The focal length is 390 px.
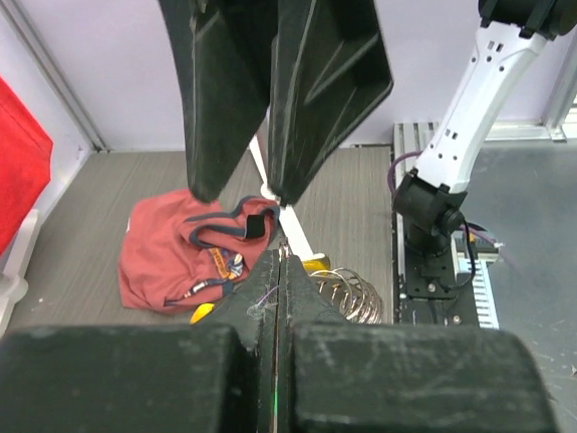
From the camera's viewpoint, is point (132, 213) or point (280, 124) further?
point (132, 213)

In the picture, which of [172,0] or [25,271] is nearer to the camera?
[172,0]

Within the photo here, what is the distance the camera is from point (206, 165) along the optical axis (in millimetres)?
157

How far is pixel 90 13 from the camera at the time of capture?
2.409ft

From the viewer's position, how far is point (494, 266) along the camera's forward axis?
586mm

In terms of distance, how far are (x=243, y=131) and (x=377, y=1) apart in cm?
60.2

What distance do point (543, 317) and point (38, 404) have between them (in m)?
0.624

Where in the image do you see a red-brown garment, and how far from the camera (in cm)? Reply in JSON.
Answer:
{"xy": [177, 255], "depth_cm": 64.9}

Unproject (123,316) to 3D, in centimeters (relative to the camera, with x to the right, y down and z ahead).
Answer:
(-26.6, 16.2, 62.6)

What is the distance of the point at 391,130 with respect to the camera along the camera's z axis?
0.841 metres

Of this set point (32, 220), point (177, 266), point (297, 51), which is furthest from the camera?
point (32, 220)

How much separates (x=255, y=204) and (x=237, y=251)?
4.13 inches

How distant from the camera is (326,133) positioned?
6.17 inches

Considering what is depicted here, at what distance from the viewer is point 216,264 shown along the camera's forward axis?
626mm

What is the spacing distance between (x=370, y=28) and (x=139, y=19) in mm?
715

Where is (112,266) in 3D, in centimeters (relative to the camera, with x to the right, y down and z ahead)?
(-31.5, 9.0, 69.7)

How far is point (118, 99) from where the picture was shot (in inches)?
34.43

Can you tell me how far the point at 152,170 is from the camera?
0.859 metres
